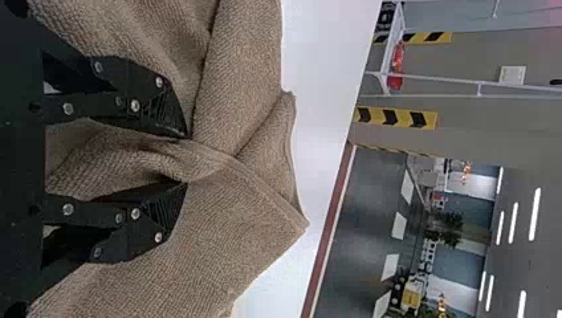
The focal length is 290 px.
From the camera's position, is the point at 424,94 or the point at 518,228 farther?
the point at 518,228

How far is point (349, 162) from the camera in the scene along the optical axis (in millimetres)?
3004

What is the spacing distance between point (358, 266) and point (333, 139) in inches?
162.46

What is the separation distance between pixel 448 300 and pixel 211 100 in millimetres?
15832

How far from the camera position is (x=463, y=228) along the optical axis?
1278.4cm

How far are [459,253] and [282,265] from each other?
50.637 feet

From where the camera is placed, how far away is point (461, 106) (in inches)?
72.36

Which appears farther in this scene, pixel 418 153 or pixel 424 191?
pixel 424 191

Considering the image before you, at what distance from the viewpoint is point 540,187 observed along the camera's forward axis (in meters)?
6.769

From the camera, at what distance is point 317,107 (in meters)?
0.402

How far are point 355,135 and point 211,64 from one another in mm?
2514

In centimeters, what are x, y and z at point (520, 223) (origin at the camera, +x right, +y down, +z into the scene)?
(654.8, 182.7, 794.4)

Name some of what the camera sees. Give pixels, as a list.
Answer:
- towel (245, 164)

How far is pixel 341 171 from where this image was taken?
284.8 centimetres

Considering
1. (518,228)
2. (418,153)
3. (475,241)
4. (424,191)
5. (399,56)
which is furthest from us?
(475,241)

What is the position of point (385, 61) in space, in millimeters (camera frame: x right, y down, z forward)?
(637, -615, 1831)

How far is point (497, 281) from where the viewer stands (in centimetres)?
922.8

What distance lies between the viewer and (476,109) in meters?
1.794
